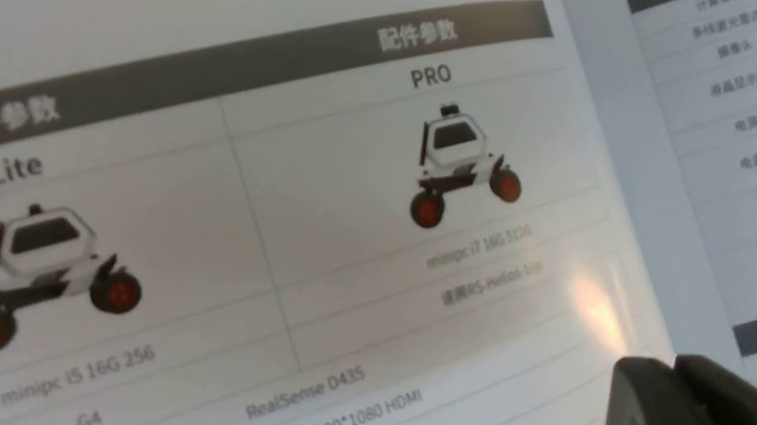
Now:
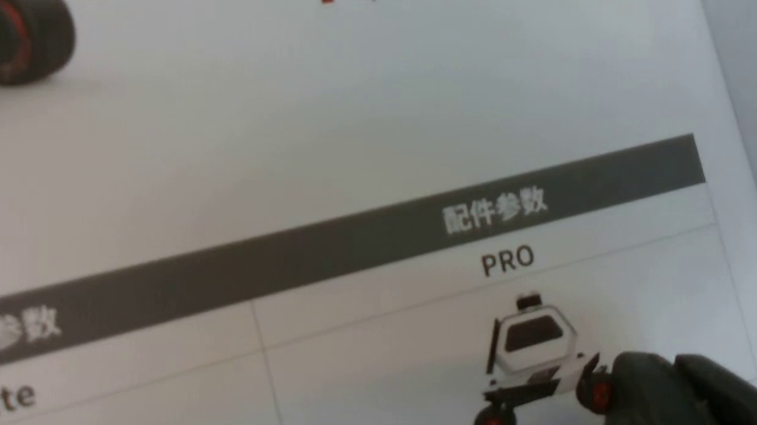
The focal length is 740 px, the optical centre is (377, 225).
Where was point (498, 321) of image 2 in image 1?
[427, 123]
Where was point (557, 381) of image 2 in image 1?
[474, 174]
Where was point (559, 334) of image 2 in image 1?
[474, 137]
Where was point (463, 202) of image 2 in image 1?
[394, 25]
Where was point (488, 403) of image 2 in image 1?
[422, 189]
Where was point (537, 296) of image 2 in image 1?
[455, 106]
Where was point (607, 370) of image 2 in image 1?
[510, 168]
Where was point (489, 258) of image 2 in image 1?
[417, 73]
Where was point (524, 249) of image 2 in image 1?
[443, 68]
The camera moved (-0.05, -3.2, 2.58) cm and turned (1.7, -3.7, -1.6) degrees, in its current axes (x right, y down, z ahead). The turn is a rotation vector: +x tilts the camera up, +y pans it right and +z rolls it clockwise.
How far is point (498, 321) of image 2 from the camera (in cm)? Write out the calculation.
Same point in image 1: (427, 123)
Lens distortion: small
With the camera's turn undone = (427, 123) rotated by (-1.7, 3.7, 1.6) degrees = (478, 147)
Disparity in y = 147 − 321 = -174 px
Pixels from centre = 147 − 225 = -78 px
Depth = (focal length × move down − pixels from centre × move ahead) / disparity = (740 × (-3.2) − (-78) × 2.58) / (-174) = (-2368 − (-201.24)) / (-174) = -2166.76 / (-174) = 12.5 cm
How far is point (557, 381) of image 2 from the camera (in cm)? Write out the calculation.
Same point in image 1: (474, 174)
Lens distortion: small
With the camera's turn undone = (474, 174) rotated by (-1.7, 3.7, 1.6) degrees = (524, 199)
Disparity in y = 199 − 381 = -182 px
Pixels from centre = 199 − 225 = -26 px
Depth = (focal length × move down − pixels from centre × move ahead) / disparity = (740 × (-3.2) − (-26) × 2.58) / (-182) = (-2368 − (-67.08)) / (-182) = -2300.92 / (-182) = 12.6 cm
